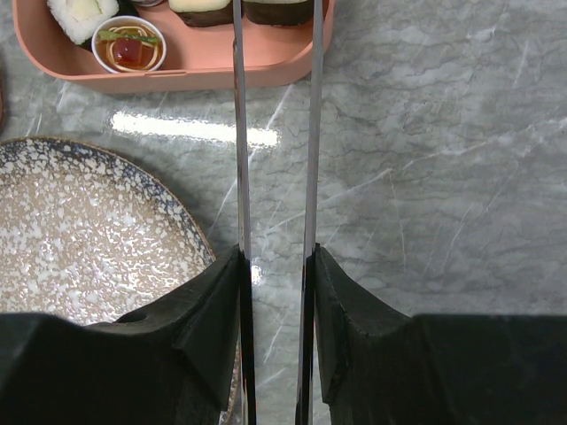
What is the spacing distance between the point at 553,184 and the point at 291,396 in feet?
0.72

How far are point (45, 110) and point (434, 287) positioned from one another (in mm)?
302

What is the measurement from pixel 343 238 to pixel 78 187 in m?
0.19

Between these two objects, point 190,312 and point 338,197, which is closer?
point 190,312

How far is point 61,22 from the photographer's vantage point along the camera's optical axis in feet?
0.71

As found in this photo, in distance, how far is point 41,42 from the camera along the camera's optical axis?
214 millimetres

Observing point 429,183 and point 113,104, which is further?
point 113,104

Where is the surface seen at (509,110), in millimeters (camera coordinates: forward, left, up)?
(213, -136, 62)

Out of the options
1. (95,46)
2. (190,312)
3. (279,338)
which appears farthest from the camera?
(279,338)

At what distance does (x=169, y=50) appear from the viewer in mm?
233

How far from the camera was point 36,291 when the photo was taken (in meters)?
0.26

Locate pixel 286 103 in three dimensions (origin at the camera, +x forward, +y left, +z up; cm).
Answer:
(23.0, 0.2, 7.1)

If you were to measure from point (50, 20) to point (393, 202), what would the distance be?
25.0 cm

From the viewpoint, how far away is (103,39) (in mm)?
210

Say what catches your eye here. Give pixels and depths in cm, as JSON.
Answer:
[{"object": "speckled plate", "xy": [80, 239], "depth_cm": 24.7}, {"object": "food", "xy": [129, 46], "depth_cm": 21.0}, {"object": "lunch box", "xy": [195, 78], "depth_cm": 20.4}, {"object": "grey marble table", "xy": [443, 178], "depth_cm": 22.1}]

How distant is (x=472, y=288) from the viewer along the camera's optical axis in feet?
0.73

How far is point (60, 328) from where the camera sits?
0.120 ft

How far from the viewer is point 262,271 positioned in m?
0.24
